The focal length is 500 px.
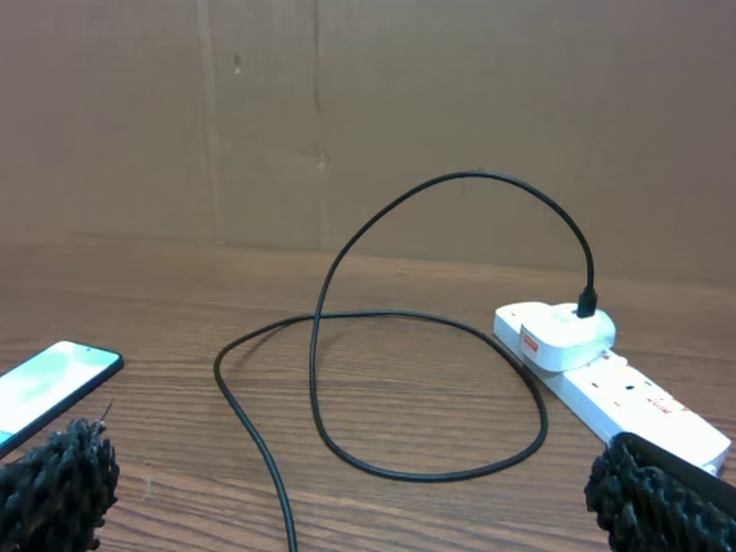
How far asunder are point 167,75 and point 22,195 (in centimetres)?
30.2

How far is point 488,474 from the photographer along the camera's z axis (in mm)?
325

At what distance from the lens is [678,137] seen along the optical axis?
532mm

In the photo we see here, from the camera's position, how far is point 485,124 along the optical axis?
56.2cm

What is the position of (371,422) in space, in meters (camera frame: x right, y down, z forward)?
(0.003, 0.108, 0.368)

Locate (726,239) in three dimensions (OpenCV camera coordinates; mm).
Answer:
(408, -41, 564)

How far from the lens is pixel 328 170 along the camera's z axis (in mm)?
615

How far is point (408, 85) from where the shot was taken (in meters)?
0.560

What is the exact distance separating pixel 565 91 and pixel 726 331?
11.56 inches

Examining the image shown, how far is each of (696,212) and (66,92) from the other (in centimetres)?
78.2

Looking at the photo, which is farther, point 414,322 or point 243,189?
point 243,189

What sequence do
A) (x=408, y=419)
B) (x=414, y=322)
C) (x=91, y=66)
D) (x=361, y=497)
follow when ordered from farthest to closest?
(x=91, y=66) > (x=414, y=322) > (x=408, y=419) > (x=361, y=497)

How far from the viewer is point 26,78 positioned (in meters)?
0.635

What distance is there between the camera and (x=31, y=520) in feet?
0.233

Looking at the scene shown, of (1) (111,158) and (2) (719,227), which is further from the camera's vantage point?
(1) (111,158)

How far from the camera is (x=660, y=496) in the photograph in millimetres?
79

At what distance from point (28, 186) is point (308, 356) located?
53.9 cm

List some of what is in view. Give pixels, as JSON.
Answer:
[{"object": "cable", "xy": [319, 315]}]
